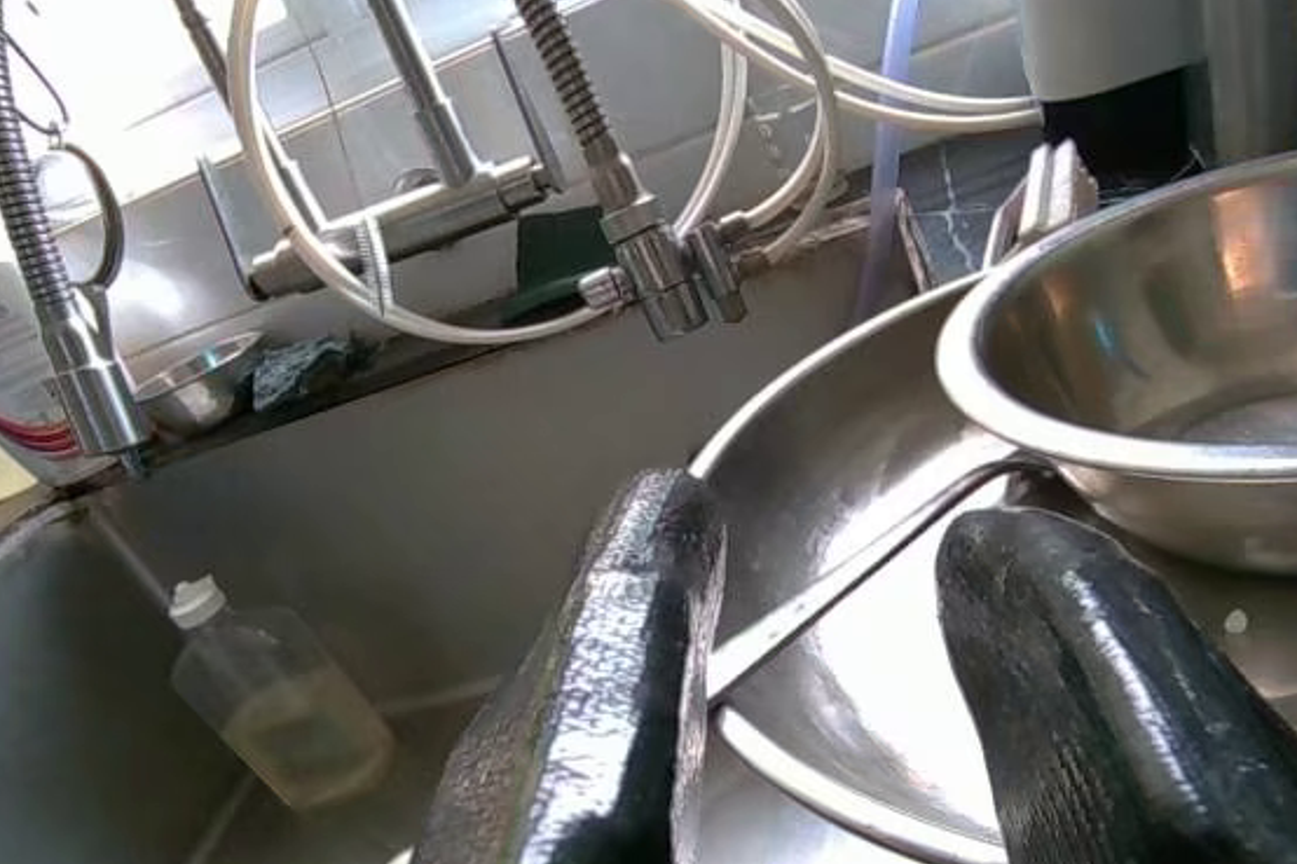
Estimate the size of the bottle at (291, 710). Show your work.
Physical size ≈ 17.2 cm
Edge pixels: (177, 591), (367, 788)
Apparent size = sqrt((367 - 177)^2 + (788 - 591)^2) = 274 px
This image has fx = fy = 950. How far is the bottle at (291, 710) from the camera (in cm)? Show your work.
Depth = focal length * physical size / apparent size = 950 * 17.2 / 274 = 59.6 cm
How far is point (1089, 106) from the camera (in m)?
0.366
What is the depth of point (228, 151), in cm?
55.1
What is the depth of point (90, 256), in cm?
55.7
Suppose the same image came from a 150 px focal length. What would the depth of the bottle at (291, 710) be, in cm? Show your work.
Depth = focal length * physical size / apparent size = 150 * 17.2 / 274 = 9.4 cm
